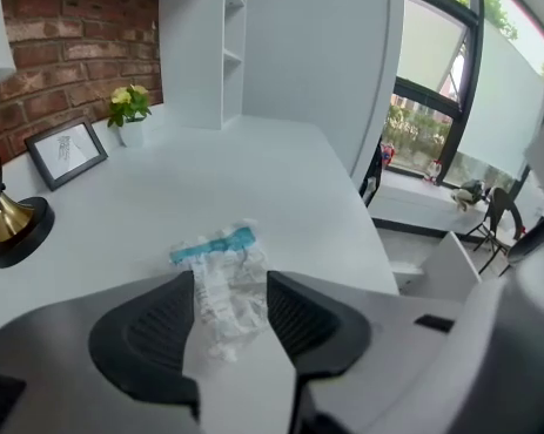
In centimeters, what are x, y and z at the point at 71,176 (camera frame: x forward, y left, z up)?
(20.5, 38.8, 6.2)

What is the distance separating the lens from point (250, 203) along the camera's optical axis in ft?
0.888

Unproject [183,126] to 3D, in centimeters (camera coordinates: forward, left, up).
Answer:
(52.3, 30.7, 32.2)

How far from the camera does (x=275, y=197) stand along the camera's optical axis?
29.1 cm

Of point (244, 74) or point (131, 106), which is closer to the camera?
point (131, 106)

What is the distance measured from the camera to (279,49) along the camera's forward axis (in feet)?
2.390

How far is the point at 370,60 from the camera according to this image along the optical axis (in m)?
0.746

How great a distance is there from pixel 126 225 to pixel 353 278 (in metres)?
0.286

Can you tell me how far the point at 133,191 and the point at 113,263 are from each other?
0.140 metres

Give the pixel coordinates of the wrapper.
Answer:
[222, 284]

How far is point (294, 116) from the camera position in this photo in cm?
99.0

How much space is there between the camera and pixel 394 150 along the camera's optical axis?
1371mm

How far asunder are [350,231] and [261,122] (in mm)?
613

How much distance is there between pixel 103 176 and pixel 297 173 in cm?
40.0

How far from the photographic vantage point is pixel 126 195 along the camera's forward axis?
0.733 ft

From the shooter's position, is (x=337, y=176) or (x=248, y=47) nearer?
(x=337, y=176)

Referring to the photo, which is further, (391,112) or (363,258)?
(391,112)

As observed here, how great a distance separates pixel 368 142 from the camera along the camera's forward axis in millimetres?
1074
